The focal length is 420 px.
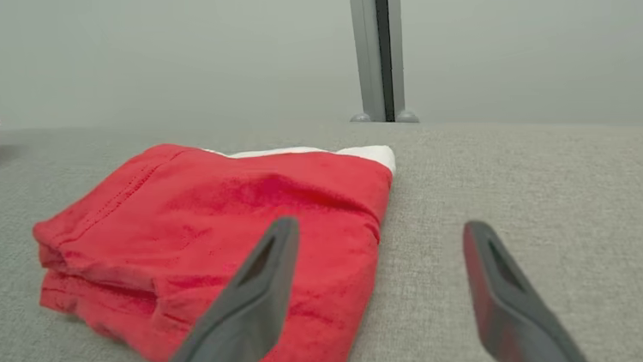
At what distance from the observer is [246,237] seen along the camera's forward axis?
8.10 inches

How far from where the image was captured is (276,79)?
2.368ft

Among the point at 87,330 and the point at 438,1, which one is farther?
the point at 438,1

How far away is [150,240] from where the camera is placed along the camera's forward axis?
20.9 cm

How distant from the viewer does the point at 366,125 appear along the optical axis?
39.3 cm

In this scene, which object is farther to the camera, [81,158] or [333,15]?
[333,15]

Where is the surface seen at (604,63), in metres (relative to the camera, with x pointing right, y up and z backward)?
(0.404, 0.172, -0.555)

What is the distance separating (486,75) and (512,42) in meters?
0.058

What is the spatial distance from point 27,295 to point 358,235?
0.628ft

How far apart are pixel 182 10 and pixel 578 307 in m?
0.707

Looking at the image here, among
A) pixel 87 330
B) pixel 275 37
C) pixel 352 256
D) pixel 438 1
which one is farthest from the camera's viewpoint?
pixel 275 37

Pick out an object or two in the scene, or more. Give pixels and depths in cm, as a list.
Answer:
- garment (216,248): 20.0 cm

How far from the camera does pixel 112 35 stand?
0.767 m

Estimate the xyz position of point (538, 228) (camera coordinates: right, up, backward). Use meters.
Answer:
(0.125, -0.027, -0.226)

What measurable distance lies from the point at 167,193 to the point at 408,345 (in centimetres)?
14.3

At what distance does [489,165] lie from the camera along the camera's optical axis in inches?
11.71

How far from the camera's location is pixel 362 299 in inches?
7.25

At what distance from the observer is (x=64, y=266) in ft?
0.703
